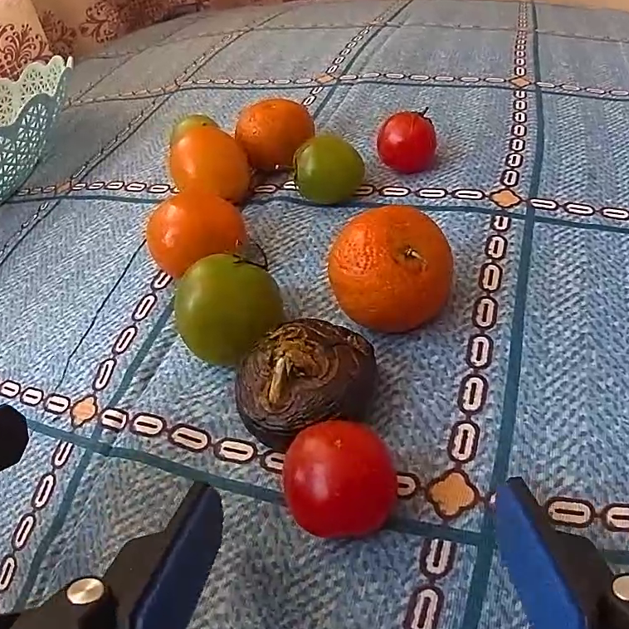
distance from camera to the pale blue lattice basket? In centimetres, please. No need to be exact.
Answer:
22 centimetres
Give me the depth of the red tomato at column 337, row 480. In centimetres, please. No need to be exact.
Answer:
11 centimetres
Would you mind estimating how wide the red tomato at column 337, row 480 is? In centimetres, please. No need to be exact.
Answer:
3 centimetres
In the actual world, the red tomato at column 337, row 480 is how far from the pale blue lattice basket at column 0, row 135? In centimetres, please. No need to be exact.
Answer:
27 centimetres
